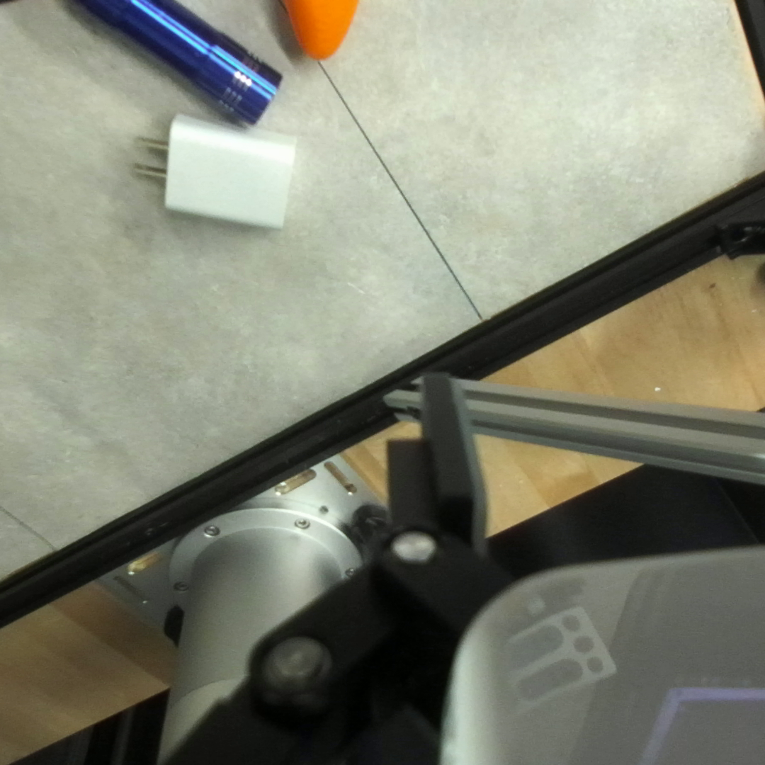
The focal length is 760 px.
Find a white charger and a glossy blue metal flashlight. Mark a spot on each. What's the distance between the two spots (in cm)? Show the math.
White charger: at (229, 163), depth: about 32.2 cm
Glossy blue metal flashlight: at (183, 41), depth: about 30.0 cm
Gap across the image: about 4.4 cm
Depth gap = 32.2 - 30.0 = 2.2 cm
Straight-line distance = sqrt(gap across the image^2 + depth gap^2) = sqrt(4.4^2 + 2.2^2) = 4.9 cm
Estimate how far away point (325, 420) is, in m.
0.426
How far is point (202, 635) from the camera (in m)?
0.406
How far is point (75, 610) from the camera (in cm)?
50.7
